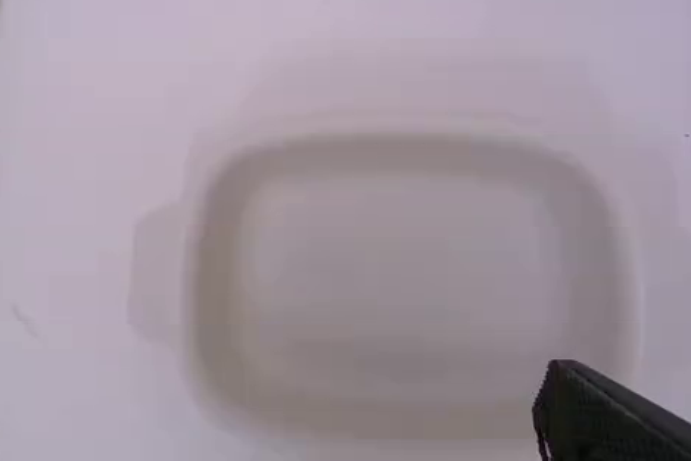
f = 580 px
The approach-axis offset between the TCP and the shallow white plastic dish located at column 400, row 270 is 16.9 centimeters.
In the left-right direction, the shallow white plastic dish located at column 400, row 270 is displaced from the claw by 6.7 centimeters right.
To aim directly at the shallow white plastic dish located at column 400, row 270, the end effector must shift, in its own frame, down.
